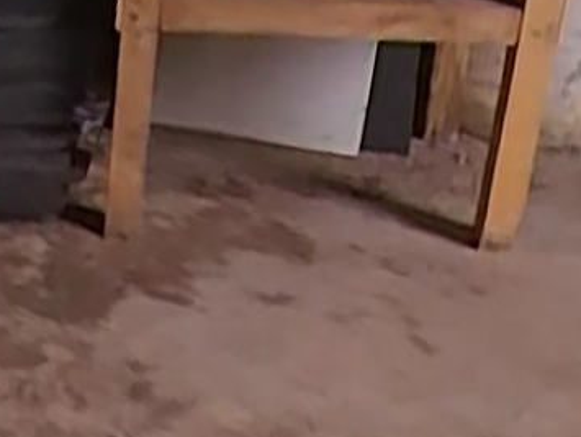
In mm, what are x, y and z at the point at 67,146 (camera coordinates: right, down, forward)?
(-224, -72, 1288)

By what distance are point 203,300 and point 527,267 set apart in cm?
32.9

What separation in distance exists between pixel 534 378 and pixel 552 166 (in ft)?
1.557

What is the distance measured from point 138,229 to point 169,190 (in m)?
0.104

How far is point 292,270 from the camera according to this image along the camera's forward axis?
4.077 feet

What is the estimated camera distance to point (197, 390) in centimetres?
103.2

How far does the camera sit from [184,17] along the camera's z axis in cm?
129.9

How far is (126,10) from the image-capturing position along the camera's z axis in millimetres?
1199

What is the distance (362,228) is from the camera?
4.386ft

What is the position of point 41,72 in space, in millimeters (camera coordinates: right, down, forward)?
(-245, -143, 1255)

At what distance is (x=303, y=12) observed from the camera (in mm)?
1199

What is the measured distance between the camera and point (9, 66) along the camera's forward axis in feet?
4.043

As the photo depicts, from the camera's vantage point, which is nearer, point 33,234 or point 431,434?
point 431,434

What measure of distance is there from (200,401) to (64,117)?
15.92 inches

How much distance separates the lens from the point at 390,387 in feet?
3.455

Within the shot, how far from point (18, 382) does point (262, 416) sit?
203 mm

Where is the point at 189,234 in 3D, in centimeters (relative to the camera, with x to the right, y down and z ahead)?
(-10.3, 1.7, 131.0)

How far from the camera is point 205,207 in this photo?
1.351m

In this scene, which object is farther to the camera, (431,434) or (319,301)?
(319,301)

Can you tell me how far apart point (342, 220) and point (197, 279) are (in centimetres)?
19.8
